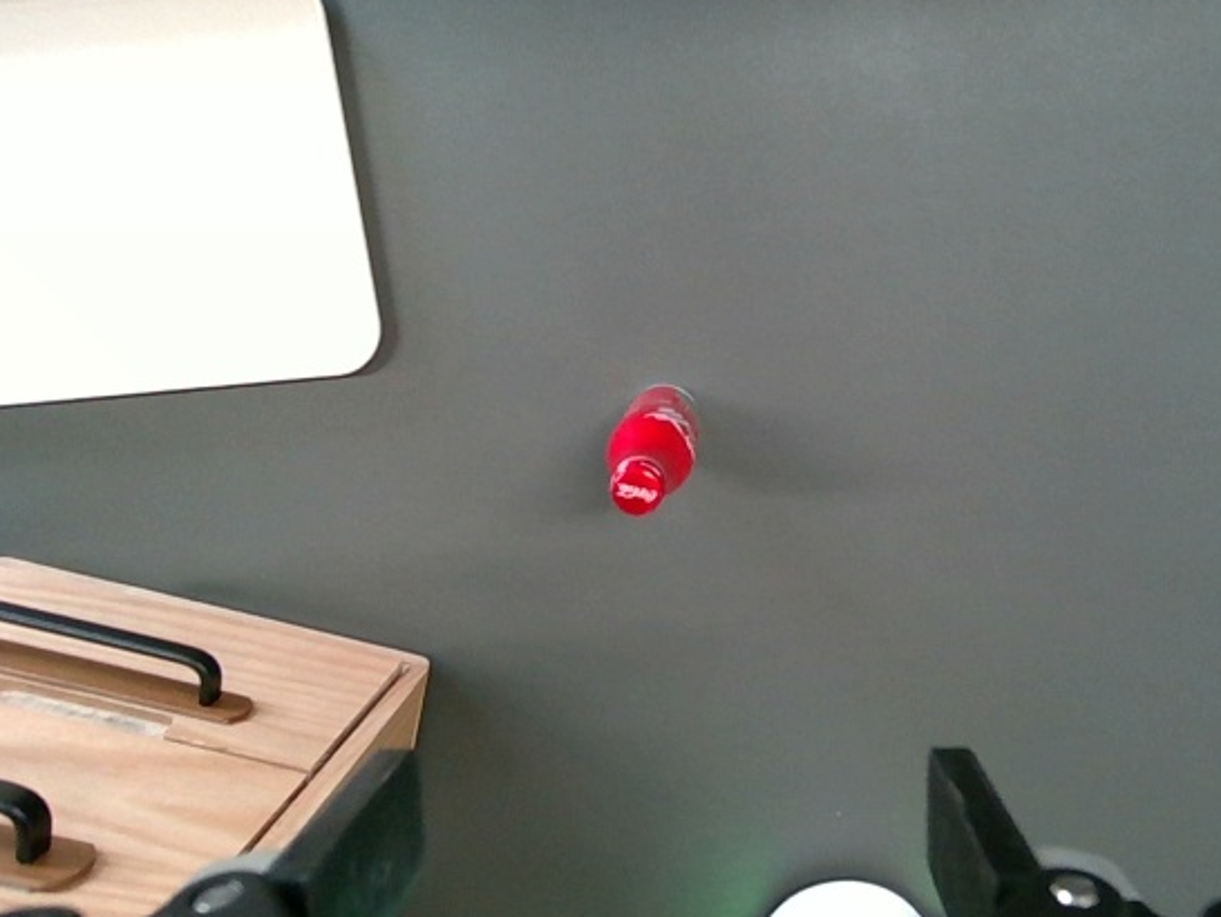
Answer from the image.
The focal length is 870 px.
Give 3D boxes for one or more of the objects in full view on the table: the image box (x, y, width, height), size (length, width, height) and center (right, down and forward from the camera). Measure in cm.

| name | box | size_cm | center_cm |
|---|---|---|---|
| red bottle | [606, 385, 92, 132] | [4.7, 4.3, 16.3] | [2.9, -1.3, 54.3] |

